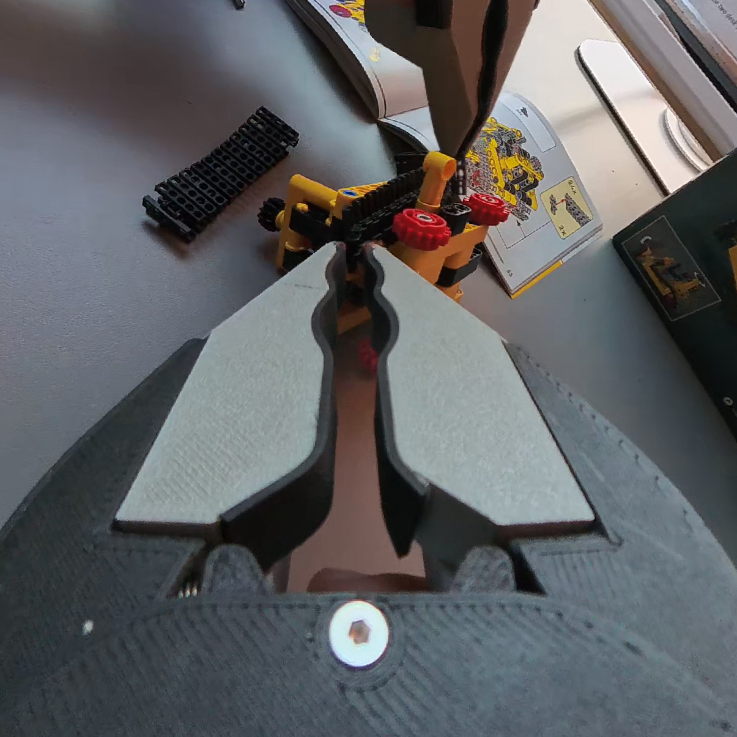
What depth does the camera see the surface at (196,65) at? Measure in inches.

About 8.4 inches from the camera.

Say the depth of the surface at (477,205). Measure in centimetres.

17.4 centimetres or so.

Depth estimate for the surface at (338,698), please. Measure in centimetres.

Close to 5.1 centimetres.

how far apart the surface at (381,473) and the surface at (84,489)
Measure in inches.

Around 1.7 inches, point to point.

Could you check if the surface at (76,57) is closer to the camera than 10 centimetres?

no

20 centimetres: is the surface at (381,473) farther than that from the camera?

no

